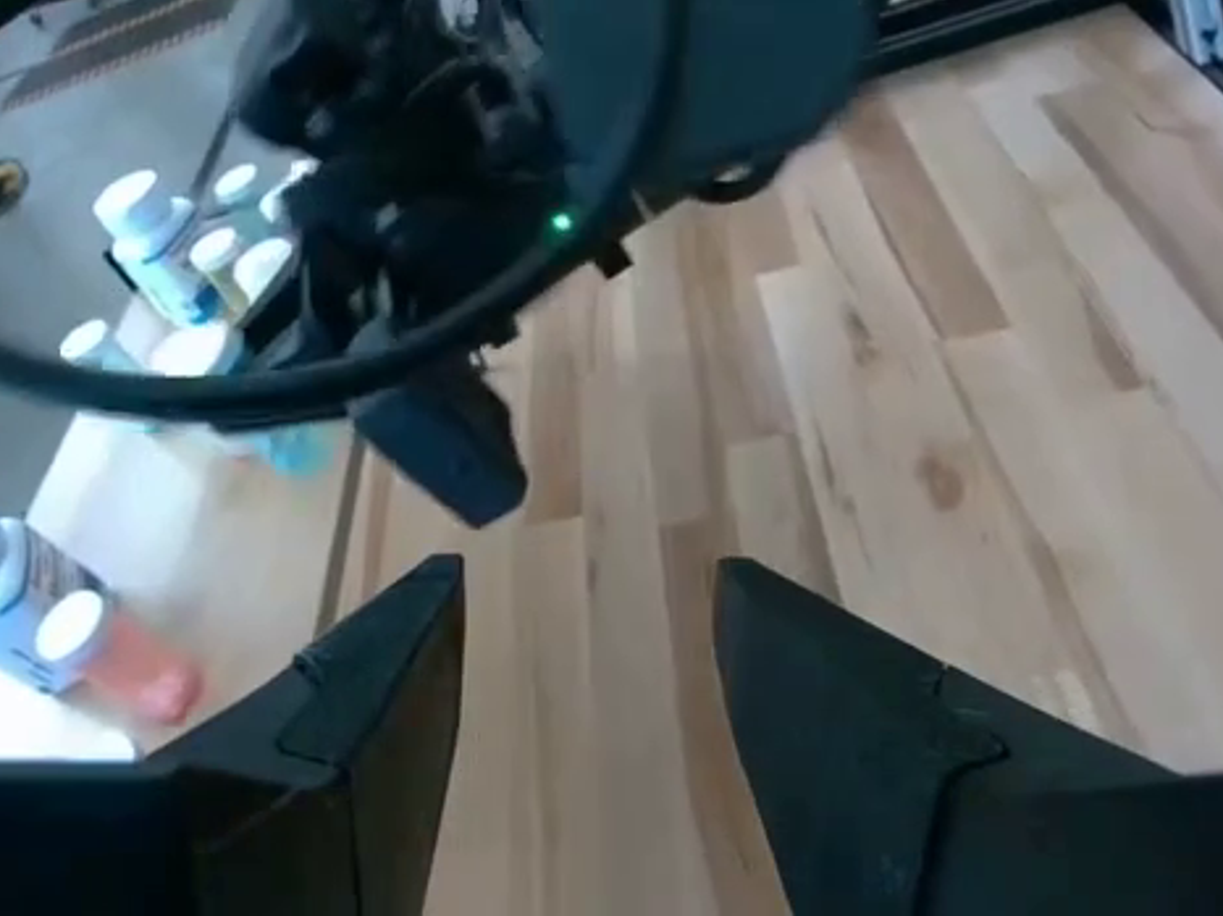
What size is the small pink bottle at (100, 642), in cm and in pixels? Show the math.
Real size ≈ 6.4 cm
Edges: (51, 611), (192, 701)
Size in pixels = √((192 - 51)² + (701 - 611)²) = 167 px
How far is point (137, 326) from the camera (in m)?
0.55
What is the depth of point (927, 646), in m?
0.40
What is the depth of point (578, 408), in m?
0.57
